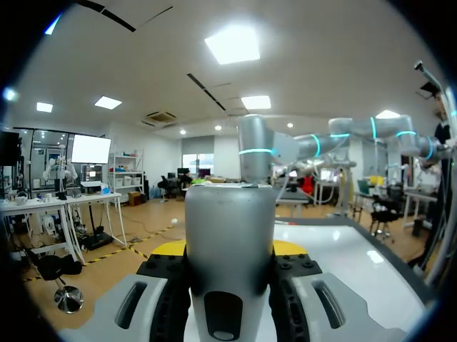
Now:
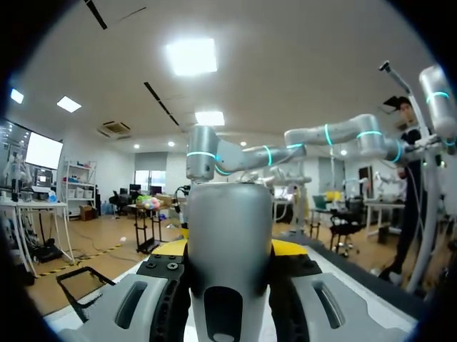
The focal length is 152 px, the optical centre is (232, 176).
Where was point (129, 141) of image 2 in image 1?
[175, 128]
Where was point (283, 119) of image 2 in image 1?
[328, 101]
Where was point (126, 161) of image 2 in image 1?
[173, 146]
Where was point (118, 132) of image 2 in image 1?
[164, 120]
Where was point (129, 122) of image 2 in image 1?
[174, 111]
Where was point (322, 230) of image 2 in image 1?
[364, 215]
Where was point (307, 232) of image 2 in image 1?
[350, 216]
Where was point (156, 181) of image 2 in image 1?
[204, 163]
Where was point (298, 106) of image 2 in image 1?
[340, 89]
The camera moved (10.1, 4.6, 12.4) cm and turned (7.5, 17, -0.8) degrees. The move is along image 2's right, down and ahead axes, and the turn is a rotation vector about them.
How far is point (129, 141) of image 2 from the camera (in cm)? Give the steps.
In image 1: (175, 128)
Lens distortion: too large to triangulate
Depth by eye ~ 401.4 cm
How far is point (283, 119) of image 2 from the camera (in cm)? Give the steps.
In image 1: (328, 101)
Lens distortion: too large to triangulate
Depth by eye ~ 311.9 cm
